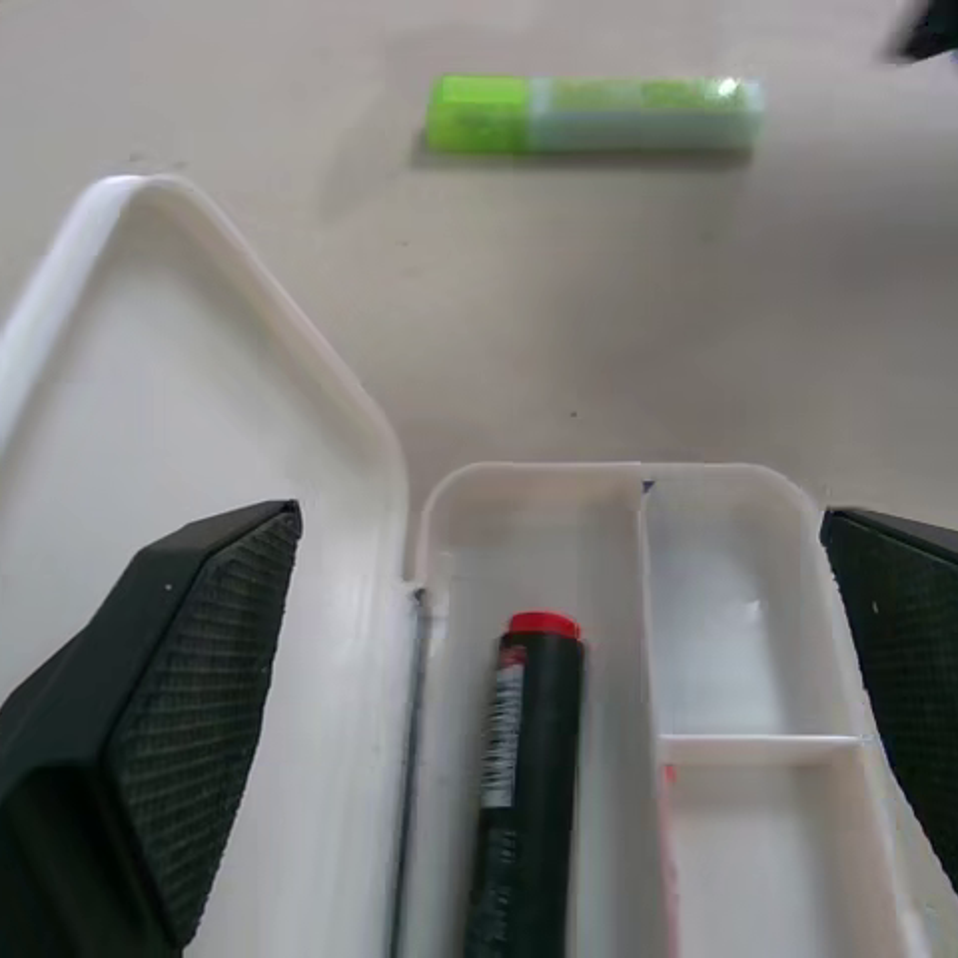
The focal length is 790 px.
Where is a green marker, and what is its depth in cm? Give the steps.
Pixel: (591, 114)
Opposite edges: (426, 115), (759, 120)
Size in pixels = √((759 - 426)² + (120 - 115)²) = 333 px
Real size ≈ 11.6 cm
Depth = focal length × real size / size in pixels = 790 × 11.6 / 333 = 27.5 cm
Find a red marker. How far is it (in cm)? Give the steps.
Pixel: (527, 789)
Opposite edges: (482, 786), (575, 793)
Size in pixels = √((575 - 482)² + (793 - 786)²) = 93 px
Real size ≈ 1.9 cm
Depth = focal length × real size / size in pixels = 790 × 1.9 / 93 = 16.1 cm
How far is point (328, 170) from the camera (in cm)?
28.1
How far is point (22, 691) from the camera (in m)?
0.061
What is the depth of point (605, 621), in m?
0.178
